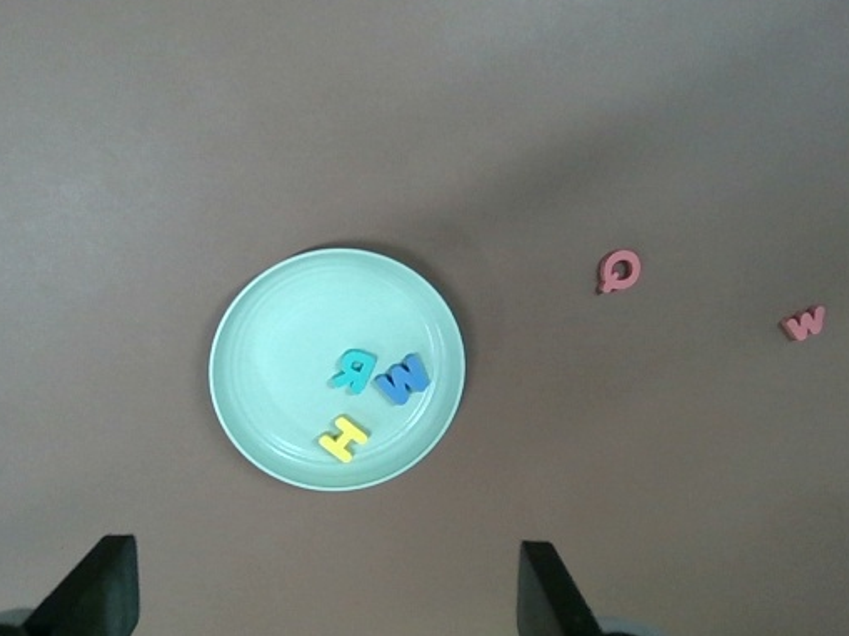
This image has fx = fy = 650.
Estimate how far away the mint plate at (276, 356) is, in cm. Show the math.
Actual span ≈ 19.9 cm
Edges: (247, 459), (425, 281)
Span in the image = √((425 − 247)² + (459 − 281)²) = 252 px
Depth = focal length × actual span ÷ span in the image = 650 × 19.9 ÷ 252 = 51.3 cm
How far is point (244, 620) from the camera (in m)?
0.580
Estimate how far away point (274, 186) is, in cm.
48.6
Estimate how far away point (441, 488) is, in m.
0.571
